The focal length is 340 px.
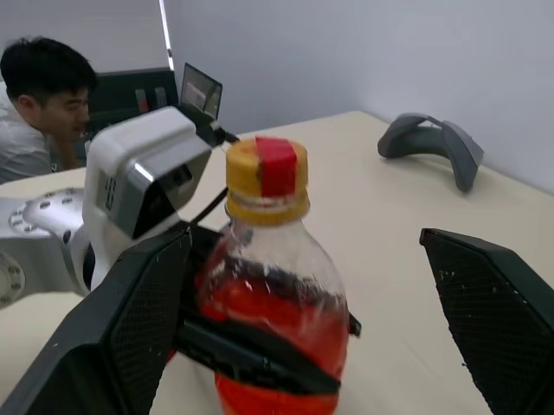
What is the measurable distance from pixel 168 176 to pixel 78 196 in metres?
0.12

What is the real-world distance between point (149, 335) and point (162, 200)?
7.6 centimetres

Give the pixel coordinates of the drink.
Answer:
[277,323]

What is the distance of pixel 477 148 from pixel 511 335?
1.690 ft

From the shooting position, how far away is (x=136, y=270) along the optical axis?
2.75 inches

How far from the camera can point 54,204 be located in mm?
200

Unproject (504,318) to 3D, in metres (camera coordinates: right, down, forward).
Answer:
(0.047, 0.023, 0.067)

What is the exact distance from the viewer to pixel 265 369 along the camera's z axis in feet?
0.40

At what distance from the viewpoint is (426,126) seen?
1.906 ft

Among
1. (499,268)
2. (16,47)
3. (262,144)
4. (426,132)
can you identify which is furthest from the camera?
(16,47)

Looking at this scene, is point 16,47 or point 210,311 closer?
point 210,311

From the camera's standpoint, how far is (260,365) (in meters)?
0.12

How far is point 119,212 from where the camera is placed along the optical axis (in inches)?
5.14

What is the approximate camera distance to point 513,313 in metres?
0.07

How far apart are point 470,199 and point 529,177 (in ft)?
0.41

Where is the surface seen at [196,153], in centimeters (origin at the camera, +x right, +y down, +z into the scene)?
(-3.0, -2.1, 13.6)

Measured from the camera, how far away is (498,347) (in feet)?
0.23

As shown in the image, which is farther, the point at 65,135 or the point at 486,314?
the point at 65,135

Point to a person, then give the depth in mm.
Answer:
[40, 96], 851 mm
